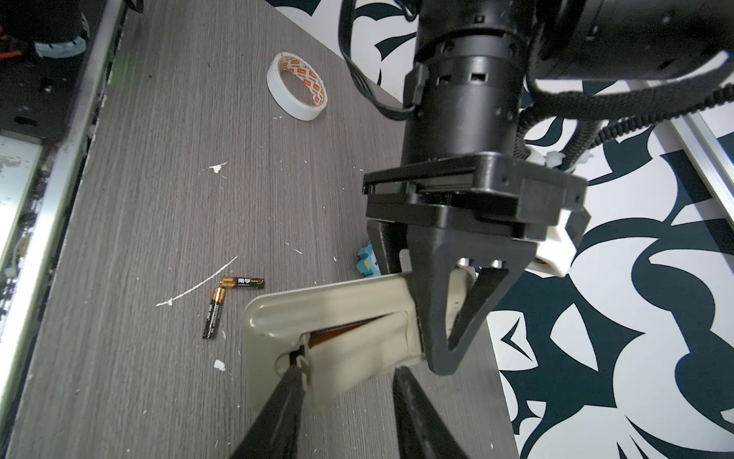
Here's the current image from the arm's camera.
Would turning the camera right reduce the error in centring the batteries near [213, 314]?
no
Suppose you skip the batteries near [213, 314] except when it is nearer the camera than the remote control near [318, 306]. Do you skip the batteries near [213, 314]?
yes
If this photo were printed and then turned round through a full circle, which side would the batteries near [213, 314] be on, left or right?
left
